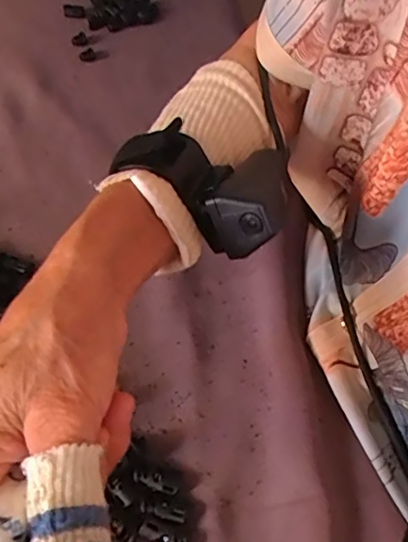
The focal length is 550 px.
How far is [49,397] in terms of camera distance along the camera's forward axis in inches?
7.63

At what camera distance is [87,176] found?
17.46 inches

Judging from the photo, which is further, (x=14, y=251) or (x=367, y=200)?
(x=14, y=251)

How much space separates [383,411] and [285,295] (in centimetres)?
9.1

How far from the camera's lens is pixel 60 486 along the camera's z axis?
187mm

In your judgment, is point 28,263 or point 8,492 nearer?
point 8,492

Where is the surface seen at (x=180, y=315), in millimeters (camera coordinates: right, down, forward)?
(-16, 29, 375)

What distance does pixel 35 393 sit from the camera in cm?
19.5

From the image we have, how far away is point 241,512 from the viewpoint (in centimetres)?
32.3

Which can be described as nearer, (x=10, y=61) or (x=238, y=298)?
(x=238, y=298)

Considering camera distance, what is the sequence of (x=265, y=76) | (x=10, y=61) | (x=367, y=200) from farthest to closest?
(x=10, y=61)
(x=265, y=76)
(x=367, y=200)

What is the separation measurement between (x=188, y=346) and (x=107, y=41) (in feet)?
1.058

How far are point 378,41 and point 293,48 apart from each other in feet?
0.163

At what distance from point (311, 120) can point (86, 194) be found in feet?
0.632

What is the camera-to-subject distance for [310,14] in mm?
278

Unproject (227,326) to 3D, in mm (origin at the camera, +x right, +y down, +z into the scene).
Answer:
(16, 37, 378)

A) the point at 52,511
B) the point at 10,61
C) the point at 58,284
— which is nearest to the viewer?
the point at 52,511

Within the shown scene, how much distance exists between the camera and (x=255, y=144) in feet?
1.054

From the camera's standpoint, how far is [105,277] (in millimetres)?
231

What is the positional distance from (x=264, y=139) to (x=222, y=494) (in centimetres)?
20.7

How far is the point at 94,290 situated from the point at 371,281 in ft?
0.621

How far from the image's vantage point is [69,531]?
18.0 centimetres

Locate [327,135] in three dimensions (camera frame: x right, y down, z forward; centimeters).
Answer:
(7.7, -8.6, 33.8)
